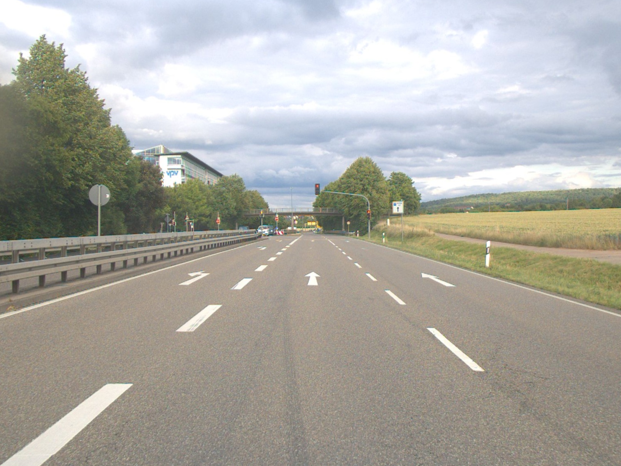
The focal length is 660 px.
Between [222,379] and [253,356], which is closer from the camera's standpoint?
[222,379]

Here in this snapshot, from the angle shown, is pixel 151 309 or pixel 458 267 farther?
pixel 458 267

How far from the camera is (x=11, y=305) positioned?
11.9 meters

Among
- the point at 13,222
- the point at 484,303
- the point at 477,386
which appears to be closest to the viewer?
the point at 477,386

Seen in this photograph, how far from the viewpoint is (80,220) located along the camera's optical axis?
5163 centimetres

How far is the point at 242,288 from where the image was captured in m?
16.1

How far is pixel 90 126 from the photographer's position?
46.1m

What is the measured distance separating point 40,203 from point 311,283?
107 feet

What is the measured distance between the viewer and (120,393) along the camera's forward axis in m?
6.05

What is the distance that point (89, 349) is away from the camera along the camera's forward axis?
8.16m

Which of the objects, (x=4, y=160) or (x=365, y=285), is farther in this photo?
(x=4, y=160)

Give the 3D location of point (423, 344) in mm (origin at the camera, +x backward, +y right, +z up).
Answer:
(-8505, 1447, -1369)

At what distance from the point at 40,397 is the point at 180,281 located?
39.3 feet

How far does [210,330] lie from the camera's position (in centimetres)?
958

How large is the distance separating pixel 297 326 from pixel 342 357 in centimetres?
241

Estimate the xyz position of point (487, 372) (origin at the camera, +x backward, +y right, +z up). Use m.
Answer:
(-6.92, 1.86, -1.39)

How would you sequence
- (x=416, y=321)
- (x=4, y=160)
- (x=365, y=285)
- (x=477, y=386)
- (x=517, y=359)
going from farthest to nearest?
(x=4, y=160) > (x=365, y=285) > (x=416, y=321) > (x=517, y=359) > (x=477, y=386)

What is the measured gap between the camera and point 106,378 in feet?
21.6

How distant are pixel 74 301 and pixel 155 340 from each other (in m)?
5.26

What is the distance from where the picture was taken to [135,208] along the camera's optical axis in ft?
227

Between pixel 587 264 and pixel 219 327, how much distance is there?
1872 centimetres

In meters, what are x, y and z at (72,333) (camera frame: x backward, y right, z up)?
(-9.30, -3.30, -1.33)

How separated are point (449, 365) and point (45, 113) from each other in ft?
133
